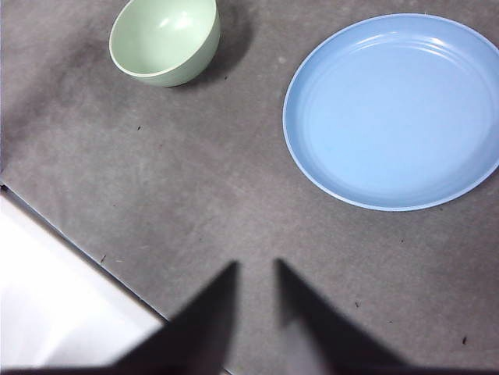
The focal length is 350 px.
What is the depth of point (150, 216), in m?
0.386
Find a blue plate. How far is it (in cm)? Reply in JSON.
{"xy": [394, 109], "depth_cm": 34.2}
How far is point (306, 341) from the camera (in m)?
0.076
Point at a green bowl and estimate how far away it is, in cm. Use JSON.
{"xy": [165, 39], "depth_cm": 44.9}
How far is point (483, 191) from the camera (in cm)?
29.8
